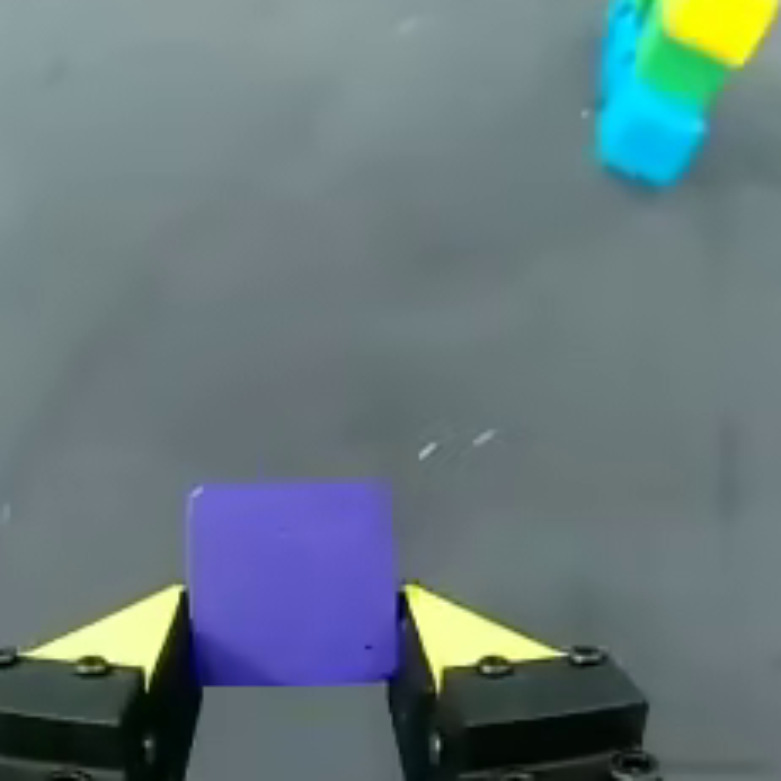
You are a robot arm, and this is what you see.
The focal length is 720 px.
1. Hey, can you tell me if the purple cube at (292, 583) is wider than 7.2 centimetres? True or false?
false
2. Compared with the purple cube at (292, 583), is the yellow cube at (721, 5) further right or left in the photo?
right
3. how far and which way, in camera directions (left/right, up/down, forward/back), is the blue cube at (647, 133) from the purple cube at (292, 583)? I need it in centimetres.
12.3 centimetres to the right / 10.9 centimetres up / 14.2 centimetres forward
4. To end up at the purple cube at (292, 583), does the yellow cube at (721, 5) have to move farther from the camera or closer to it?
closer
